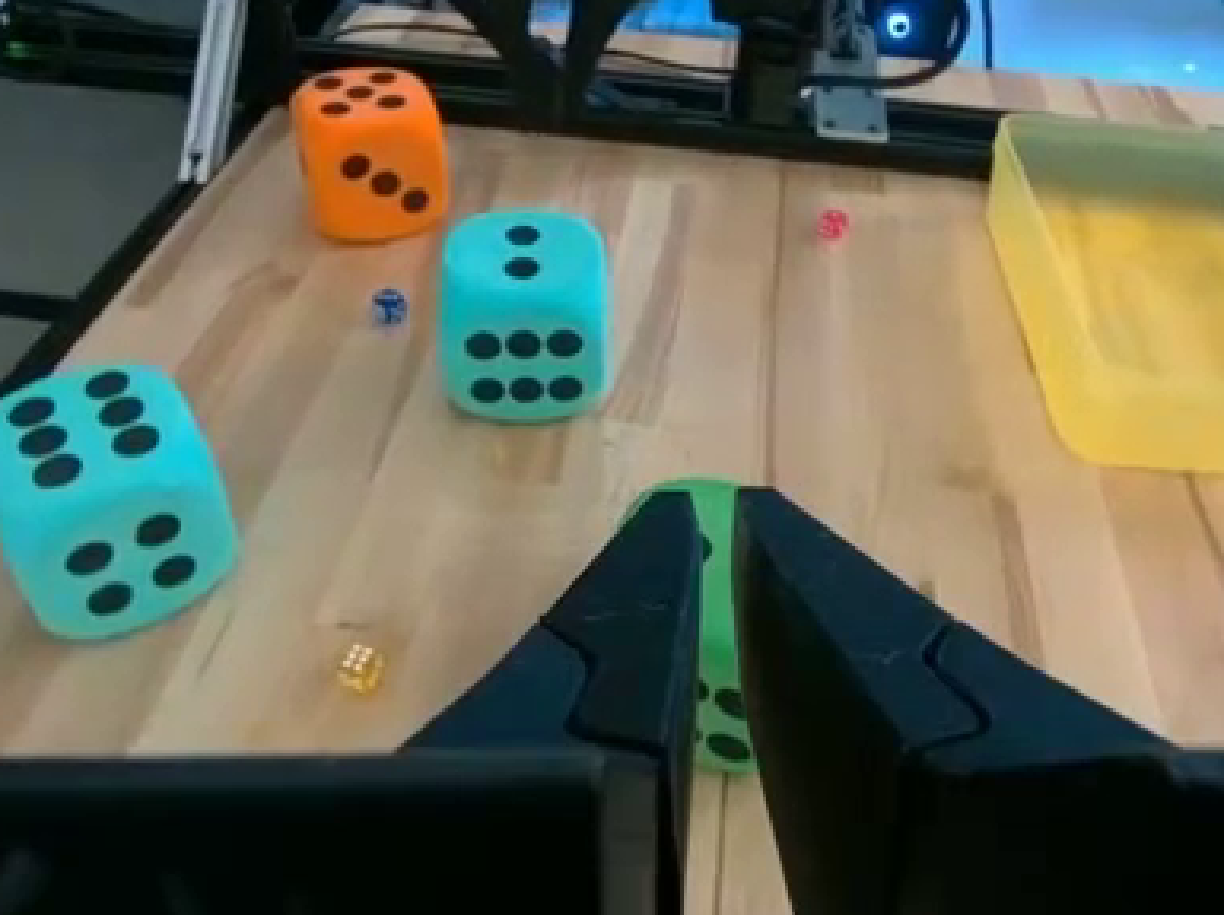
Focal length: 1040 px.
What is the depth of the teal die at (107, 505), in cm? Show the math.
Actual size ~ 10.7 cm
Edges: (53, 375), (156, 621)
Size in the image = sqrt((156 - 53)**2 + (621 - 375)**2) = 267 px
Distance from the camera = focal length * actual size / size in the image = 1040 * 10.7 / 267 = 41.7 cm
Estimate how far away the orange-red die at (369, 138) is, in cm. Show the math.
Actual size ~ 10.2 cm
Edges: (355, 67), (389, 235)
Size in the image = sqrt((389 - 355)**2 + (235 - 67)**2) = 171 px
Distance from the camera = focal length * actual size / size in the image = 1040 * 10.2 / 171 = 62.0 cm
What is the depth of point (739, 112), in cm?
72.7
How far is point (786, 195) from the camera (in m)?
0.70
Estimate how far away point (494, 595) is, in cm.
44.5
